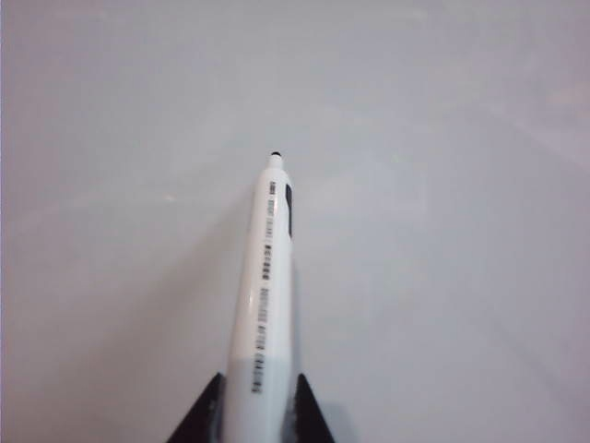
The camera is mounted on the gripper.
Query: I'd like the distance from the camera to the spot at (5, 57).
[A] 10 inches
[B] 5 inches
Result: A
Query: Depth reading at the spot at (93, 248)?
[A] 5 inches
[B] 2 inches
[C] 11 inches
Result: C
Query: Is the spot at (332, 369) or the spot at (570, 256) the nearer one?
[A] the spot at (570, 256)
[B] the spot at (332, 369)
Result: A
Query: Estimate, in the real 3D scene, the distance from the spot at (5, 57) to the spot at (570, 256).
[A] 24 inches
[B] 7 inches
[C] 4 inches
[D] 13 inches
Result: D
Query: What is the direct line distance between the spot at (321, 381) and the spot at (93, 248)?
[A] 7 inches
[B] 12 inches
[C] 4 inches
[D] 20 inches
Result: A
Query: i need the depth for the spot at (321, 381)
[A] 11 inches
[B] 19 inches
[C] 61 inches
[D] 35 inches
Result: A
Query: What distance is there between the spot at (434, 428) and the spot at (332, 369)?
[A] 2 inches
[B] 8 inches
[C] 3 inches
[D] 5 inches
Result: C
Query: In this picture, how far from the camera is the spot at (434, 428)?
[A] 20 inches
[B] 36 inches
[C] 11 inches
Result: C
